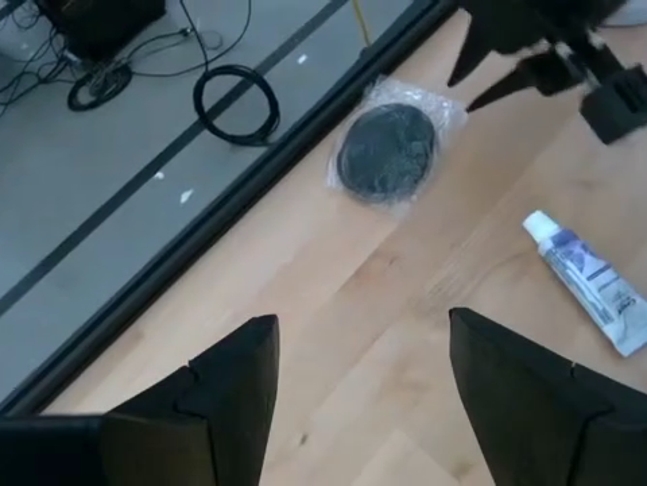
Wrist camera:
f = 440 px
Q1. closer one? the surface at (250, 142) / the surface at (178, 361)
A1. The surface at (178, 361)

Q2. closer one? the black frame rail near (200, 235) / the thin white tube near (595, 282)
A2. The thin white tube

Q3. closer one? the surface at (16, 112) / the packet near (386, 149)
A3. The packet near (386, 149)

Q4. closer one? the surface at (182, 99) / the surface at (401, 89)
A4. The surface at (401, 89)

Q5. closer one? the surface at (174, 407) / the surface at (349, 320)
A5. The surface at (174, 407)

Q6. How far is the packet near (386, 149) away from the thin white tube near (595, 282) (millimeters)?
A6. About 182 millimeters

